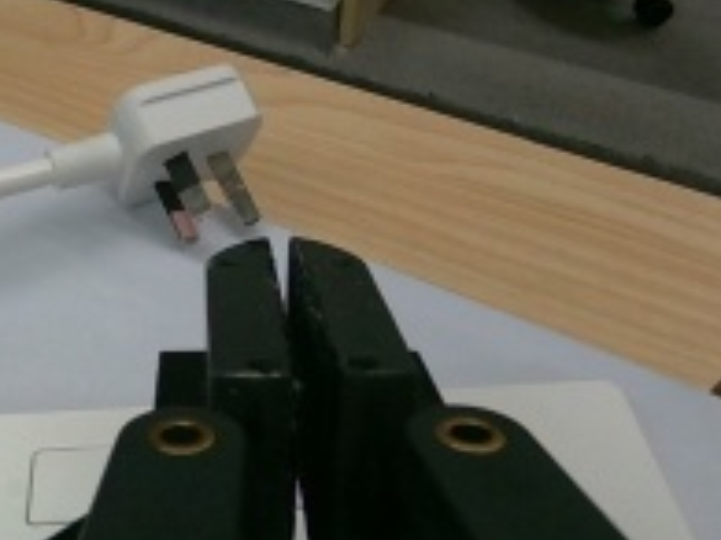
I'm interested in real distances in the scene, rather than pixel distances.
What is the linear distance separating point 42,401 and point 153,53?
173mm

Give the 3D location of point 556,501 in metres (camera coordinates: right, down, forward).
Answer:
(0.015, 0.018, 0.066)

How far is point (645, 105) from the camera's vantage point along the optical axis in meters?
1.38

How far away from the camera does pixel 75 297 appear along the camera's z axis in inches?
7.32

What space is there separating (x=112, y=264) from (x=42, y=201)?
0.03m

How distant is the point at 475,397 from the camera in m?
0.15

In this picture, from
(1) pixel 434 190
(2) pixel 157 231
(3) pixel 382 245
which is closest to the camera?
(2) pixel 157 231

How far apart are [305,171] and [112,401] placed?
11.6 cm

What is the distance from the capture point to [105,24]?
12.13 inches

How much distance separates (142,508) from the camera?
0.196ft

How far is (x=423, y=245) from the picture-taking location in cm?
24.3

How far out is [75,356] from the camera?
174mm

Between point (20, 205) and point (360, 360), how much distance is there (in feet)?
0.52

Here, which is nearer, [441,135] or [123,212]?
[123,212]

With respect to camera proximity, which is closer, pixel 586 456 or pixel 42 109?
pixel 586 456

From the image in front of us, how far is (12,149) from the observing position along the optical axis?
0.727 feet

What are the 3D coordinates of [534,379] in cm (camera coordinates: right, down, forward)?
(3.7, 2.4, 18.9)

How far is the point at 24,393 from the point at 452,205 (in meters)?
0.14

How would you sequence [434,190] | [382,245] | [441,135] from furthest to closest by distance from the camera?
[441,135]
[434,190]
[382,245]

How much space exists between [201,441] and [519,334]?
0.452ft

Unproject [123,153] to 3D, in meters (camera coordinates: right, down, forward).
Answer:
(-0.057, -0.028, 0.187)

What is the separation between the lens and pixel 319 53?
139.7cm

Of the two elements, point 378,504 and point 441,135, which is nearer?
point 378,504
